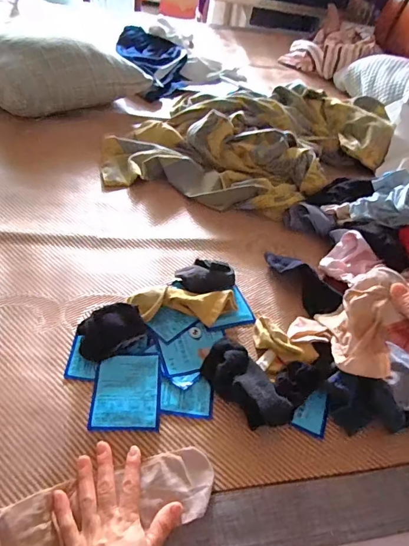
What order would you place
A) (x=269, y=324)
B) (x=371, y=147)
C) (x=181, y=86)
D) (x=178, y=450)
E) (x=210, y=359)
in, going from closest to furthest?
1. (x=178, y=450)
2. (x=210, y=359)
3. (x=269, y=324)
4. (x=371, y=147)
5. (x=181, y=86)

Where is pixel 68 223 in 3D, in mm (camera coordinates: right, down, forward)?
(-252, -91, 746)

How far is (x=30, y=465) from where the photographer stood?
466 mm

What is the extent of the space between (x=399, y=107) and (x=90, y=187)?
779mm

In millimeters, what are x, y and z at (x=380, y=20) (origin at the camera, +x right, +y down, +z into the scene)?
(831, -1192, 1898)

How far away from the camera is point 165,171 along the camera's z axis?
2.877 ft

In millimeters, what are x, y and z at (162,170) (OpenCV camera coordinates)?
(-91, -223, 876)

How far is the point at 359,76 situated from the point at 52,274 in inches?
48.08

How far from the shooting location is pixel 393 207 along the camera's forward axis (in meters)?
0.73

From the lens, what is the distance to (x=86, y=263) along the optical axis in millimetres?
684

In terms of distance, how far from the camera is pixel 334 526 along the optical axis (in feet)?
1.57

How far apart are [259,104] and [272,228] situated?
1.088ft

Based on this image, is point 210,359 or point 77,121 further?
point 77,121

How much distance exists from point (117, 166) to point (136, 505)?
2.175 ft

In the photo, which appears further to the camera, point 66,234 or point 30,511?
point 66,234

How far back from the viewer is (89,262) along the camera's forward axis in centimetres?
68.6

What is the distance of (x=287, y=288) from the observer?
0.71 m

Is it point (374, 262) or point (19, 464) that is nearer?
point (19, 464)

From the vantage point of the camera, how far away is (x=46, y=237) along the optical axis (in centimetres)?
71.1

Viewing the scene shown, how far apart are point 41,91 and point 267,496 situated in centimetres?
98.2

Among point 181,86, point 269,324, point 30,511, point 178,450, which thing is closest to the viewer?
point 30,511

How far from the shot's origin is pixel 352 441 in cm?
52.0

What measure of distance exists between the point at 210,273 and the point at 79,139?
595mm
